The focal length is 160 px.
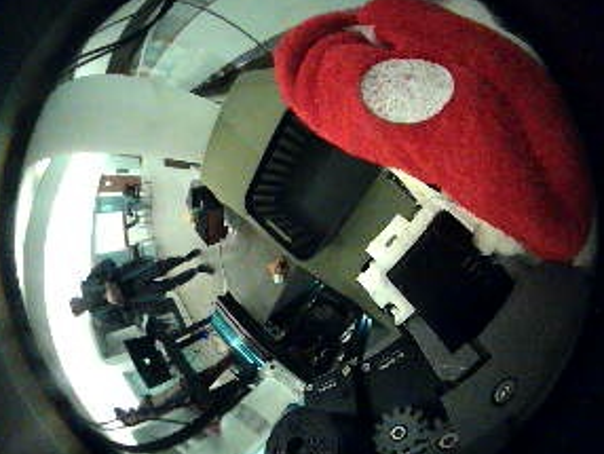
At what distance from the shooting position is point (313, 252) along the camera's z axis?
0.42 metres

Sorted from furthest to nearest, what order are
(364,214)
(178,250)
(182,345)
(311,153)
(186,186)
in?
1. (178,250)
2. (186,186)
3. (182,345)
4. (311,153)
5. (364,214)

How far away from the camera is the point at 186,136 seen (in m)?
0.94

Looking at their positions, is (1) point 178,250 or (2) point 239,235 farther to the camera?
(1) point 178,250

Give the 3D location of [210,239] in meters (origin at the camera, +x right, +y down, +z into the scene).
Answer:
(-0.769, 0.103, 1.212)

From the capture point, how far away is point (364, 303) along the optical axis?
481 mm

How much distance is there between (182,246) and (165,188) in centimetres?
156.0

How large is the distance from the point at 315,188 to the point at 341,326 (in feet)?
1.99

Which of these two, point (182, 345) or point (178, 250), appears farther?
point (178, 250)

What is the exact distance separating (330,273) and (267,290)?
3.238 feet

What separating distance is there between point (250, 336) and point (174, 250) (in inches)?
130.01

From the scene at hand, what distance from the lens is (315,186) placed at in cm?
52.0

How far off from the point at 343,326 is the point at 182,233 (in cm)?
274.8

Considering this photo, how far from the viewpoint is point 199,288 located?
2.11m

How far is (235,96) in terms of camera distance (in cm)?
71.4

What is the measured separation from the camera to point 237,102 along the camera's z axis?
2.307 ft

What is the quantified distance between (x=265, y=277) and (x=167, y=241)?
3.02 m

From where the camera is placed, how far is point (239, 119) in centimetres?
69.7

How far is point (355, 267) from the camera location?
484 mm

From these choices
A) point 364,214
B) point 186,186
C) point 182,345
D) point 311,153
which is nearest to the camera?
point 364,214

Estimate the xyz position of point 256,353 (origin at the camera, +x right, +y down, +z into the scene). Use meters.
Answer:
(-0.131, 0.356, 0.358)

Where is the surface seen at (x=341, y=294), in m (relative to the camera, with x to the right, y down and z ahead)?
(0.166, 0.290, 0.631)

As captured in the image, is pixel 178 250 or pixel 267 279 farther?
pixel 178 250
